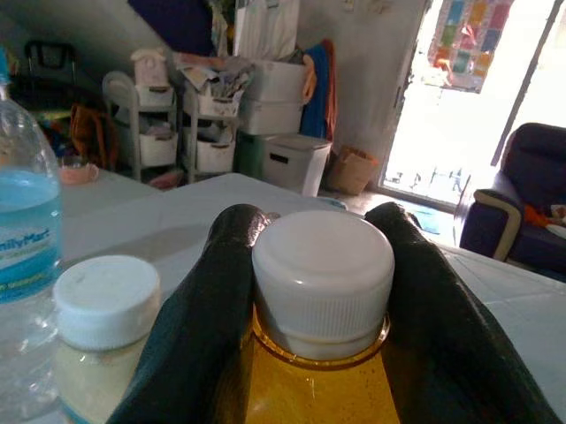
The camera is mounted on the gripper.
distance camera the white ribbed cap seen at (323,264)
64 millimeters
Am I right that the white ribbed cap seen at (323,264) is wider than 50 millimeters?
No
